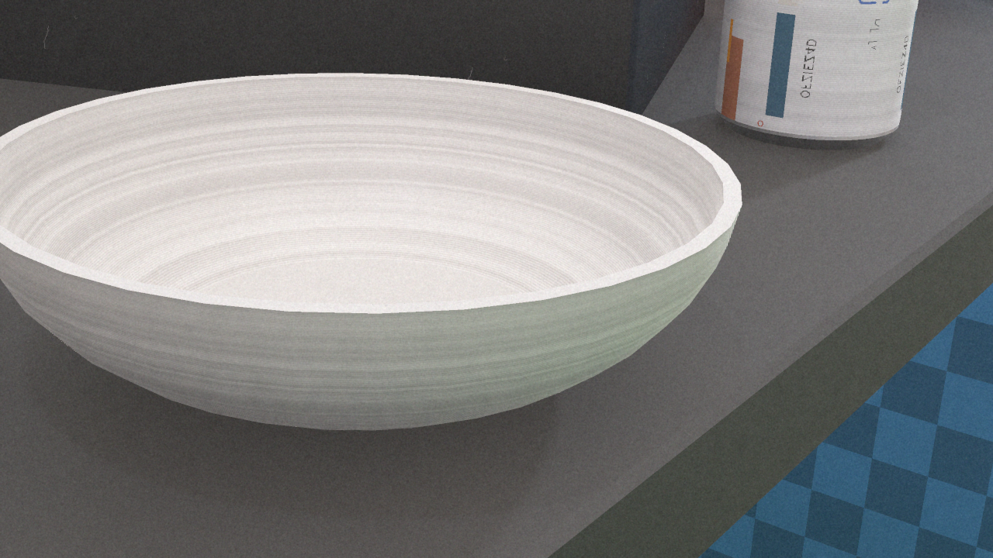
Q: Pick the nearer of point 40,289 and point 94,260.
A: point 40,289
Q: Estimate how far from the lens the bowl at 357,234 is.
A: 29.0 centimeters
Q: depth from camera for point 652,497
A: 22.2 centimeters
Q: Give me the depth of point 679,509.
A: 23.3 centimeters
